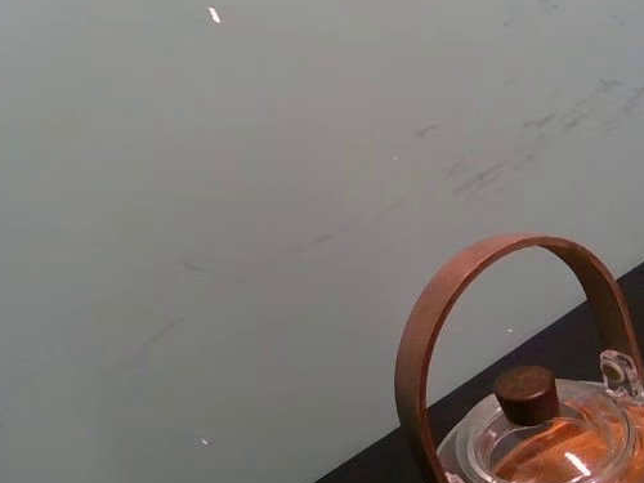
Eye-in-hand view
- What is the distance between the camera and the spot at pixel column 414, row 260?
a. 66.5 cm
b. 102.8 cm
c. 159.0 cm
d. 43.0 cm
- d
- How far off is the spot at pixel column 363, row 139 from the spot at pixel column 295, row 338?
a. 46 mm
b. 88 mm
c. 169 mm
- c
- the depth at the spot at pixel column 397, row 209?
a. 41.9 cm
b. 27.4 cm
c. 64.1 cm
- a
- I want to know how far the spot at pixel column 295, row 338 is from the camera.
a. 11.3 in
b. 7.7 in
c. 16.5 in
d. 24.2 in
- c
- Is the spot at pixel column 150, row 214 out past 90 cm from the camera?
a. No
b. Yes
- a
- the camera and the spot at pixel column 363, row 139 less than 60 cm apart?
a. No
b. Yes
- b
